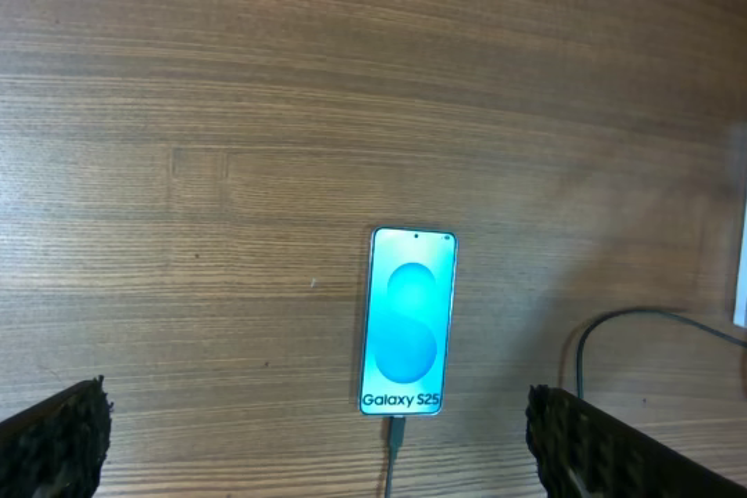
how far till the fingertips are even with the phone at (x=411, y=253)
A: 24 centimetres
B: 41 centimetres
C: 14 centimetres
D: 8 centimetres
A: 24 centimetres
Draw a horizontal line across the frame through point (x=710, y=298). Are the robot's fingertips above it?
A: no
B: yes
A: no
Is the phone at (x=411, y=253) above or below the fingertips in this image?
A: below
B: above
B: above
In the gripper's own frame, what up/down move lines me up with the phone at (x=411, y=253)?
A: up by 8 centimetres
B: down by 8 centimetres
B: down by 8 centimetres
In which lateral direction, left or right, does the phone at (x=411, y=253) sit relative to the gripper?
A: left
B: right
B: right
